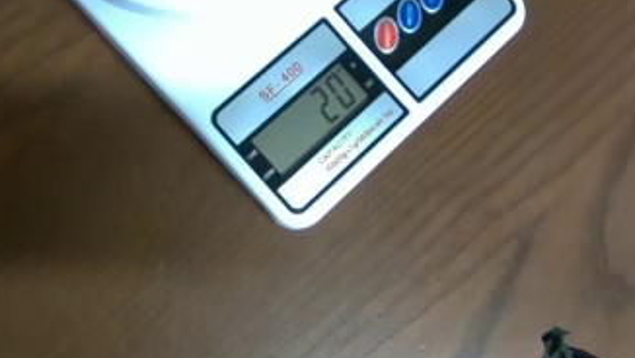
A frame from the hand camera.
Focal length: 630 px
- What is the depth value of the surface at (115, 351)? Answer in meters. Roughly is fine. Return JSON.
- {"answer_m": 0.25}
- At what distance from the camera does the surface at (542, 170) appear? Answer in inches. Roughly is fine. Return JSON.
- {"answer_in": 12}
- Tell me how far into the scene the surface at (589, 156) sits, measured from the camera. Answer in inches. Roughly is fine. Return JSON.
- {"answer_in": 12}
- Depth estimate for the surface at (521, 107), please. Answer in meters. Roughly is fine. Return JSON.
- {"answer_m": 0.30}
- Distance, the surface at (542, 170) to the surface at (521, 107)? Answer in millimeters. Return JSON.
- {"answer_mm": 30}
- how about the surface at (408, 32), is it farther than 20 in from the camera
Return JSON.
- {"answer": false}
